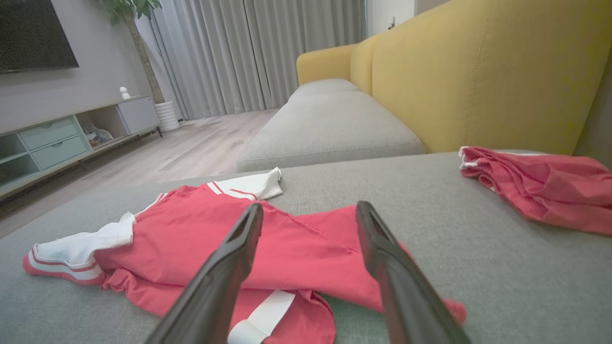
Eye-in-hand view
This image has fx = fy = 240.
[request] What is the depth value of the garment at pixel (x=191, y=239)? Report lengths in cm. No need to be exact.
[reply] Its depth is about 25cm.
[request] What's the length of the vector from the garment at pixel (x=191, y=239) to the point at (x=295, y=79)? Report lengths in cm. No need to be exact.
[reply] About 358cm.
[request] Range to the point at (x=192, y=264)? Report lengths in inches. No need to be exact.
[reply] Looks like 9in.
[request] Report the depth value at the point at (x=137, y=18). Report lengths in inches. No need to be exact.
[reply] It's 106in away.
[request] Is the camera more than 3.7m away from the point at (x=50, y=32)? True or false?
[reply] False.
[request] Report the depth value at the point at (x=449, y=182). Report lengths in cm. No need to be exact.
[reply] The depth is 32cm.
